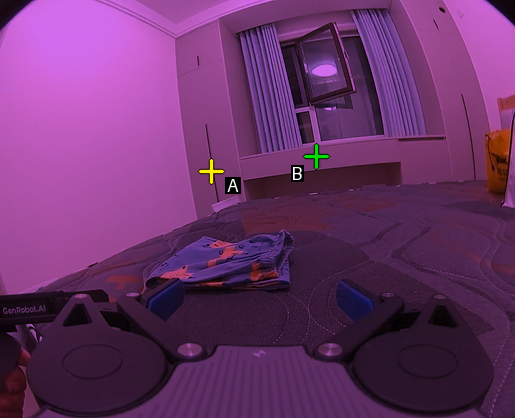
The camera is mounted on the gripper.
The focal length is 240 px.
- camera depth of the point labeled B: 1.82 m
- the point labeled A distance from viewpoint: 2.14 m
